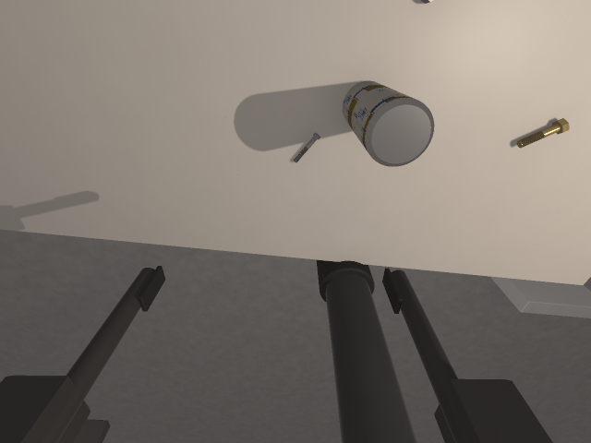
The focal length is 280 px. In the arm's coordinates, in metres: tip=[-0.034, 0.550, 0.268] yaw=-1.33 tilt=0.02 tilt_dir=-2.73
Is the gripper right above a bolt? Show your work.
Bolt: at (307, 147)
Spot straight below the gripper: (286, 138)
Gap right in the image ~ 0.025 m
Gap up in the image ~ -0.009 m
Image right, in the arm's axes = (cos(yaw), sin(yaw)) = (cos(-1.33), sin(-1.33)) = (0.238, -0.971)
Image up, in the arm's axes = (-sin(yaw), cos(yaw)) = (0.971, 0.238)
Move = gap right * image right + gap up * image up = 0.025 * (0.238, -0.971) + (-0.009) * (0.971, 0.238) = (-0.003, -0.026) m
New position = tip + move = (-0.034, 0.550) + (-0.003, -0.026) = (-0.037, 0.524) m
Distance to move = sqrt((-0.003)**2 + (-0.026)**2) = 0.026 m
Lined up (within 0.02 m)? 0.026 >= 0.02, so no
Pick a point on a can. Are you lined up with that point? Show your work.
Can: at (388, 123)
Spot straight below the gripper: (286, 138)
Gap right in the image ~ 0.080 m
Gap up in the image ~ 0.048 m
Image right, in the arm's axes = (cos(yaw), sin(yaw)) = (cos(-1.33), sin(-1.33)) = (0.238, -0.971)
Image up, in the arm's axes = (-sin(yaw), cos(yaw)) = (0.971, 0.238)
Move = gap right * image right + gap up * image up = 0.080 * (0.238, -0.971) + 0.048 * (0.971, 0.238) = (0.066, -0.066) m
New position = tip + move = (-0.034, 0.550) + (0.066, -0.066) = (0.032, 0.484) m
Distance to move = sqrt(0.066**2 + (-0.066)**2) = 0.093 m
Lined up (within 0.02 m)? 0.093 >= 0.02, so no
